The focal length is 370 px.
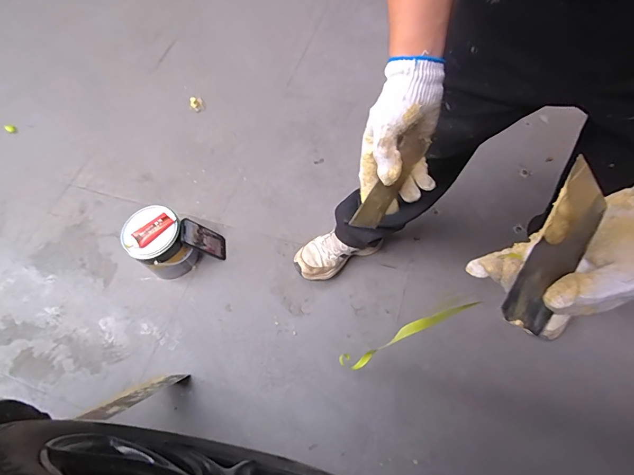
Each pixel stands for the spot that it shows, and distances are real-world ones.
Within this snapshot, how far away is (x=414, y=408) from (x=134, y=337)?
743 millimetres

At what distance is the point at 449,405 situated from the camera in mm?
899

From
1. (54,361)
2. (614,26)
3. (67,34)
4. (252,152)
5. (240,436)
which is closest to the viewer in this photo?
(614,26)

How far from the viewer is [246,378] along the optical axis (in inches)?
36.69

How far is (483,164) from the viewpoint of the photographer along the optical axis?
118.0 cm

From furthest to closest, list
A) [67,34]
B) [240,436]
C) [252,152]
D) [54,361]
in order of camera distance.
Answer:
[67,34] > [252,152] > [54,361] > [240,436]

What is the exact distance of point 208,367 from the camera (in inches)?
37.41

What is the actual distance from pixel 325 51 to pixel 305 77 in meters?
0.142

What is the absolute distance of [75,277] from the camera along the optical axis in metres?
1.094

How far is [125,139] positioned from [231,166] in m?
0.410

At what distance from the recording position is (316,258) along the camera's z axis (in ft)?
3.170

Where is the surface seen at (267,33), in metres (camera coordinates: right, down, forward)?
(-0.201, -0.829, 1.520)

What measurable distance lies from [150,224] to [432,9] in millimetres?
820

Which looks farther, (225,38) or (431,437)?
(225,38)

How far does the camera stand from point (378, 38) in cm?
139.8

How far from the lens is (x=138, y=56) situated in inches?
57.59

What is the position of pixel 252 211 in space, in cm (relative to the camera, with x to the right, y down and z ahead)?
(-20.1, -8.0, 116.7)

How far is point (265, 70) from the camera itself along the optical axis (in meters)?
1.434

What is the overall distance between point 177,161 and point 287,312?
65.1 centimetres

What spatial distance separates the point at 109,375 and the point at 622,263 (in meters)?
1.070

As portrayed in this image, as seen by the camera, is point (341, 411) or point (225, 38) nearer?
point (341, 411)

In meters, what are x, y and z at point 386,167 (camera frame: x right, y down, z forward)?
(0.078, -0.078, 0.420)

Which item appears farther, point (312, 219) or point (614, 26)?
point (312, 219)
